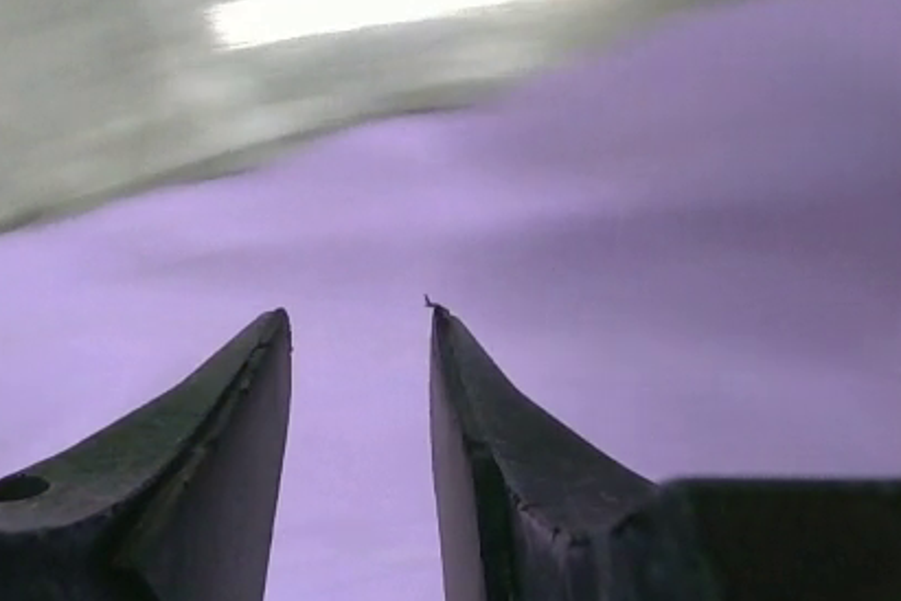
Should the end effector go left or right so it's aligned with the lavender cloth at (761, 242)?
right

Tell me how much farther the gripper must advance to line up with the lavender cloth at (761, 242).
1.0 in

